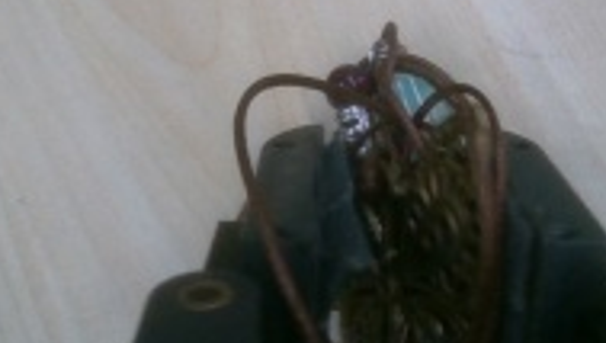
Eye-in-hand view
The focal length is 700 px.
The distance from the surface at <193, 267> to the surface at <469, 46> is 6 centimeters.
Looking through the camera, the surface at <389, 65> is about 9 centimeters away.
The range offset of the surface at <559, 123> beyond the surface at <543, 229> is 5 centimeters.
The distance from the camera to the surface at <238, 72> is 13 centimeters.
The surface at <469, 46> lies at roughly 12 centimeters from the camera.
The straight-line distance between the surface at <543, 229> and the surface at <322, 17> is 7 centimeters.
